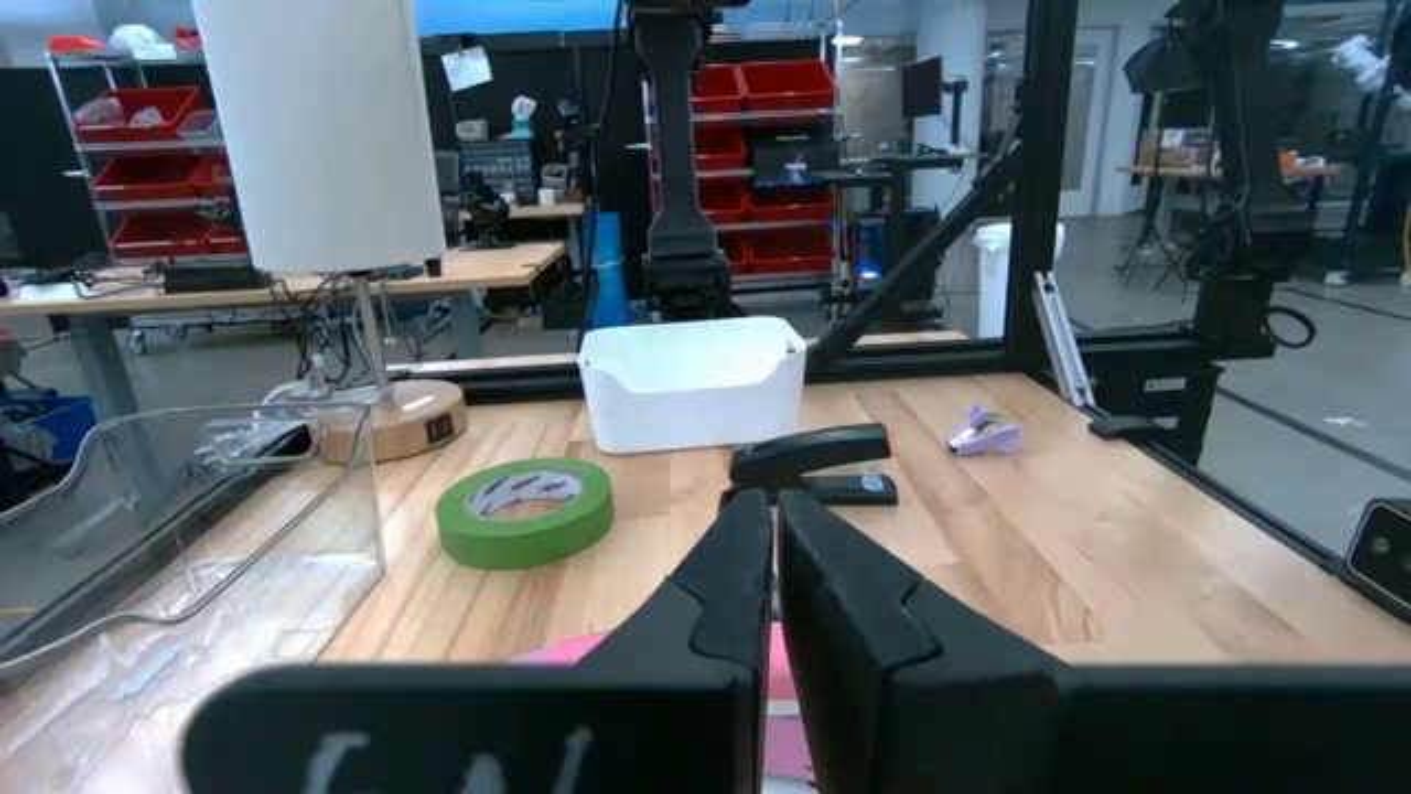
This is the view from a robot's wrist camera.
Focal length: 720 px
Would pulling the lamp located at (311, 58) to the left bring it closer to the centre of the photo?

no

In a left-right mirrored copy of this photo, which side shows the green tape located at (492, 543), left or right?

right

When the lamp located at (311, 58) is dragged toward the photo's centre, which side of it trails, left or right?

left

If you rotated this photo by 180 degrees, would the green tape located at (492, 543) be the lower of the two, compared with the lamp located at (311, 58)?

no

